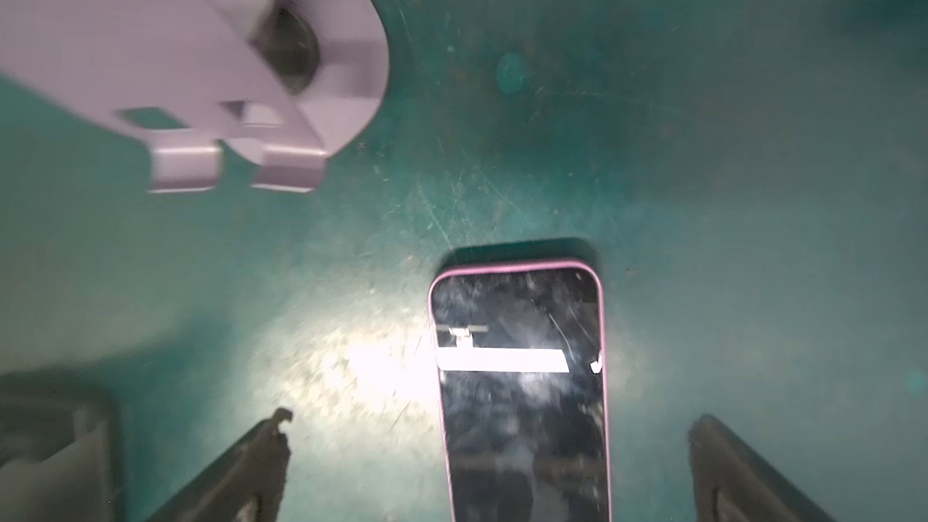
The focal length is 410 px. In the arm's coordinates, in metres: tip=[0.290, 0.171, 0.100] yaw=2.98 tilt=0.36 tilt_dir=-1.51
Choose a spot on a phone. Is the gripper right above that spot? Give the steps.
Phone: at (514, 315)
Spot straight below the gripper: (500, 310)
Offset right in the image ≈ 0.005 m
Offset up in the image ≈ -0.002 m
Image right, in the arm's axes = (cos(yaw), sin(yaw)) = (cos(2.98), sin(2.98)) = (-0.987, 0.161)
Image up, in the arm's axes = (-sin(yaw), cos(yaw)) = (-0.161, -0.987)
Move = offset right × image right + offset up × image up = 0.005 × (-0.987, 0.161) + (-0.002) × (-0.161, -0.987) = (-0.005, 0.003) m
Target = tip + move = (0.290, 0.171) + (-0.005, 0.003) = (0.285, 0.174) m
Length of the move = √((-0.005)² + 0.003²) = 0.006 m
Lined up (within 0.02 m)? 0.006 < 0.02, so yes
